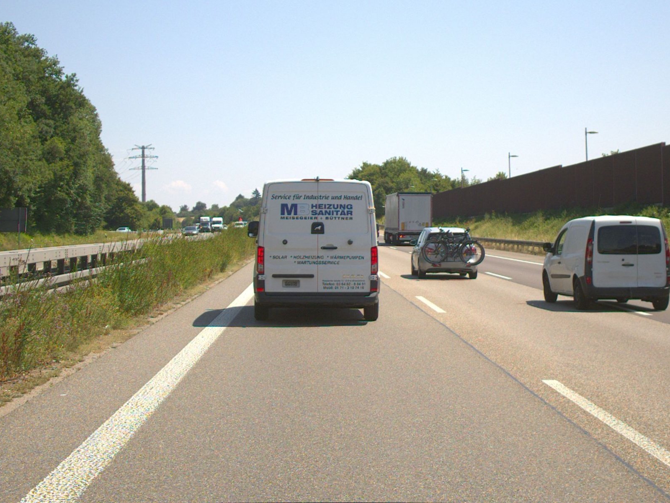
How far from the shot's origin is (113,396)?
12.9 m

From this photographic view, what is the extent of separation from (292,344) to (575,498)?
10.5m

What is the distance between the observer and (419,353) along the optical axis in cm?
1743

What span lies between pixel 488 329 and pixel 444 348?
3.72 meters

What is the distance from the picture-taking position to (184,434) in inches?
422

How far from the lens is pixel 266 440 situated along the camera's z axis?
34.3 feet

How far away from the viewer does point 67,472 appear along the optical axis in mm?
8944

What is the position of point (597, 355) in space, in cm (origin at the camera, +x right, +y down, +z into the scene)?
(321, 126, 1760)

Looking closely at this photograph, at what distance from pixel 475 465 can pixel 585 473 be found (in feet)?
2.36

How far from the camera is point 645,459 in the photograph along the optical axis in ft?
31.8

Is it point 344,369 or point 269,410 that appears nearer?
point 269,410

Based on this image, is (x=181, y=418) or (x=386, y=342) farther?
(x=386, y=342)

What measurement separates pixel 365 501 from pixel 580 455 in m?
2.19

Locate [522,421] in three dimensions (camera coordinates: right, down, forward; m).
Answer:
(1.50, 1.35, 11.46)

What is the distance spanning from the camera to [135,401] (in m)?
12.8

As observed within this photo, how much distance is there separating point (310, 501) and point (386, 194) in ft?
44.2

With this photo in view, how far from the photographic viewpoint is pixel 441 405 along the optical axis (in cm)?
1247

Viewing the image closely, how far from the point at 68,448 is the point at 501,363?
7359 mm

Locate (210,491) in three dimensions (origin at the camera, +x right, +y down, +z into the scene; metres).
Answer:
(-0.72, 1.39, 8.35)

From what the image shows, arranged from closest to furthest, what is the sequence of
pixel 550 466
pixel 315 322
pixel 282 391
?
1. pixel 550 466
2. pixel 282 391
3. pixel 315 322

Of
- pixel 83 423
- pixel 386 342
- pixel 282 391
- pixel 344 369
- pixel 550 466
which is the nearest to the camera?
pixel 550 466

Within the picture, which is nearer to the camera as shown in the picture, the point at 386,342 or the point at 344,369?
the point at 344,369

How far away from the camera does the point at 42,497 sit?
8.17 meters
